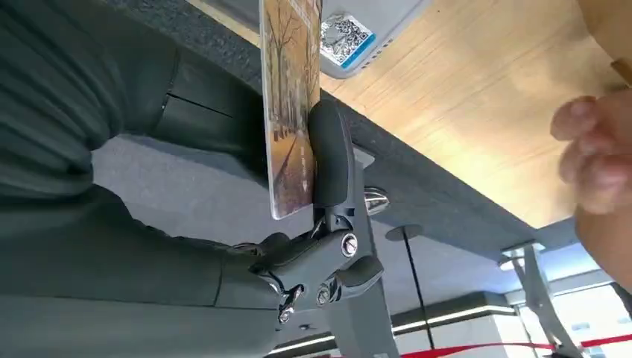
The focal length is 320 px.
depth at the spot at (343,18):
13.6 centimeters.
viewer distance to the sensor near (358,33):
14.3 centimeters.
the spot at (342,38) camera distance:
14.4 centimeters.
